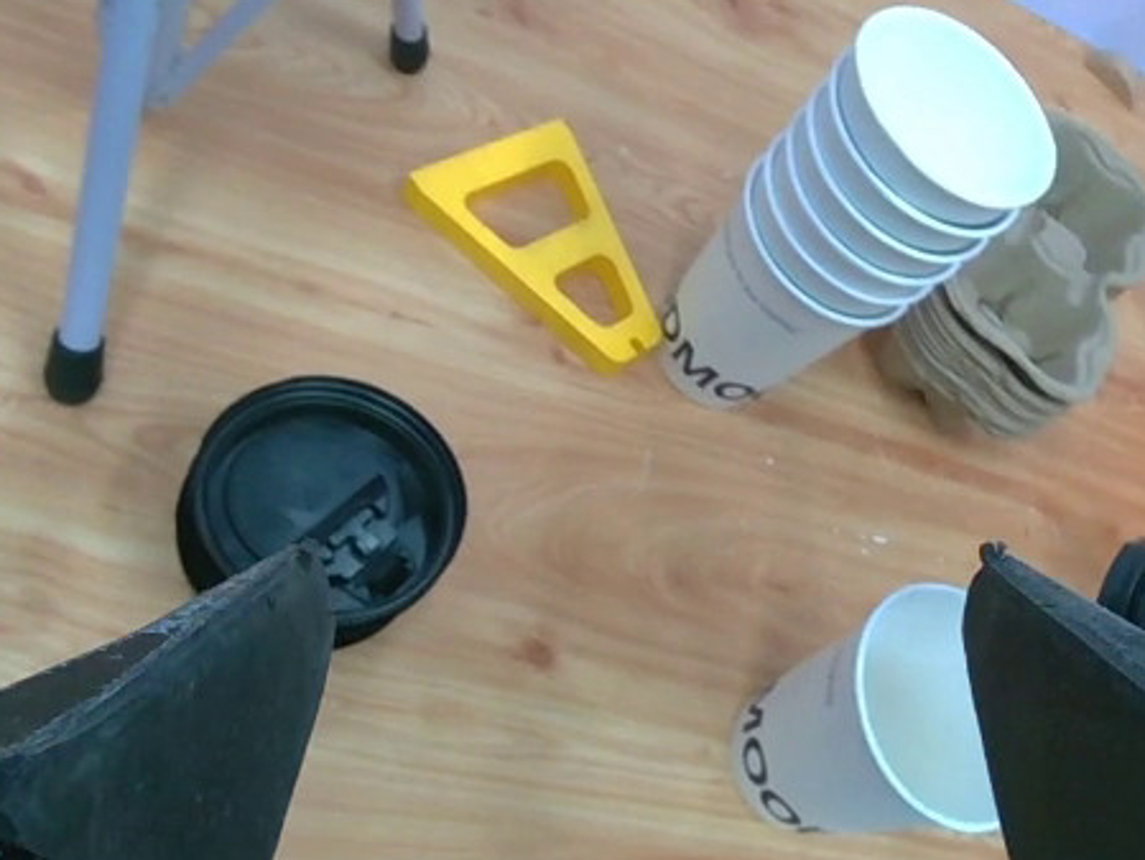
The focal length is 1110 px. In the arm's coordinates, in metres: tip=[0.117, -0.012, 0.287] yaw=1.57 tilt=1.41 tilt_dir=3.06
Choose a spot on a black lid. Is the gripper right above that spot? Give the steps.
Black lid: at (325, 465)
Going straight down, the gripper lands at: (280, 850)
Offset right in the image: about -0.012 m (as if seen from straight overhead; perspective puts the point's pixel right of the landing spot)
Offset up in the image: about 0.123 m
Image right, in the arm's axes = (cos(yaw), sin(yaw)) = (cos(1.57), sin(1.57)) = (0.001, 1.000)
Image up, in the arm's axes = (-sin(yaw), cos(yaw)) = (-1.000, 0.001)
Move = offset right * image right + offset up * image up = -0.012 * (0.001, 1.000) + 0.123 * (-1.000, 0.001) = (-0.123, -0.012) m
New position = tip + move = (0.117, -0.012) + (-0.123, -0.012) = (-0.006, -0.024) m
Distance to move = sqrt((-0.123)^2 + (-0.012)^2) = 0.124 m
Lined up (within 0.02 m)? 0.124 >= 0.02, so no
